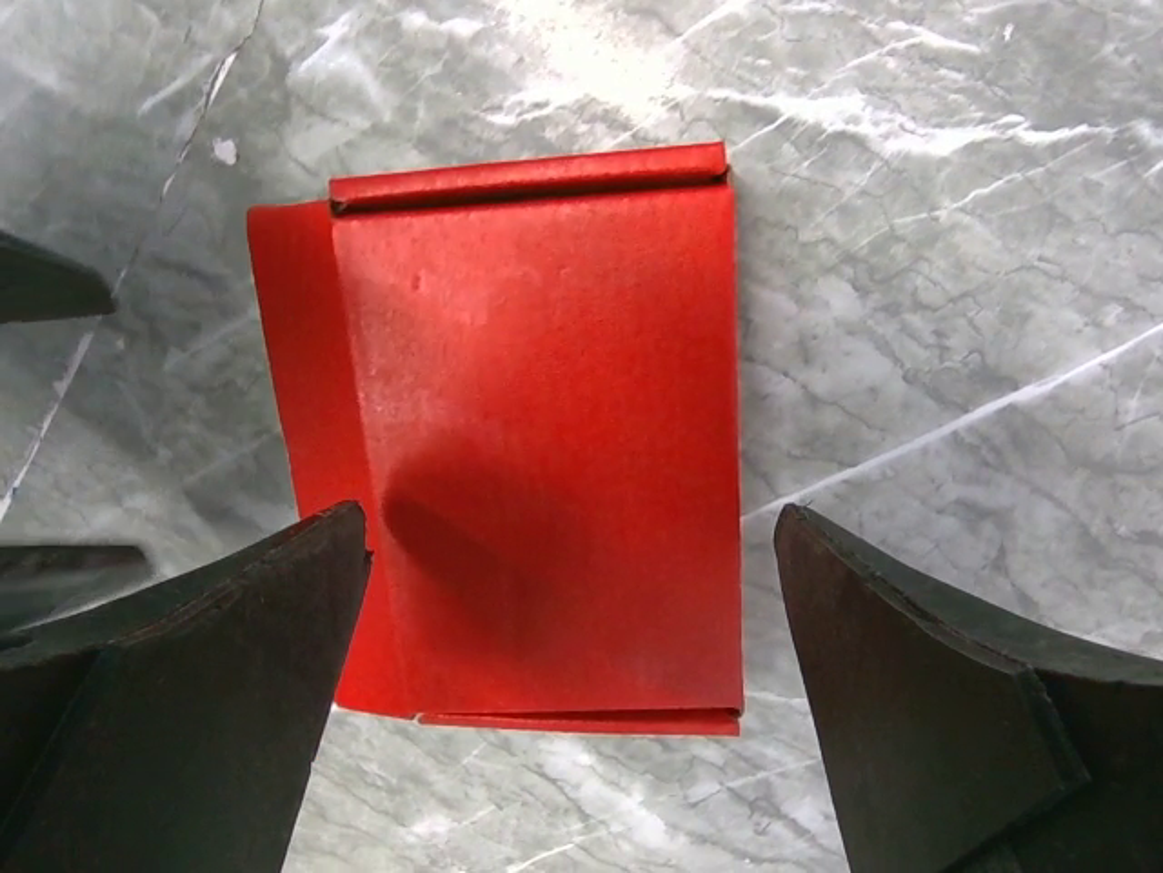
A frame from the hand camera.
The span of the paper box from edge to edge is 9.9cm.
